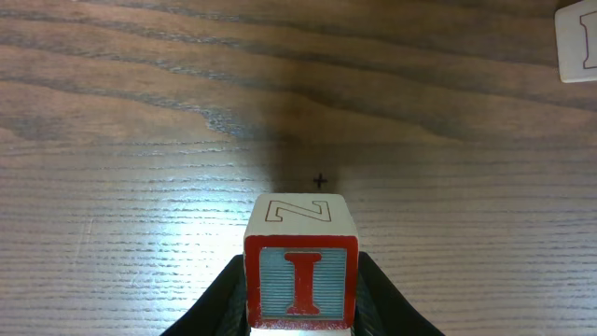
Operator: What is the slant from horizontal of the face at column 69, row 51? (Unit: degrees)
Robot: 0°
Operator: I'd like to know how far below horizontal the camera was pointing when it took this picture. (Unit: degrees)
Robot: 79°
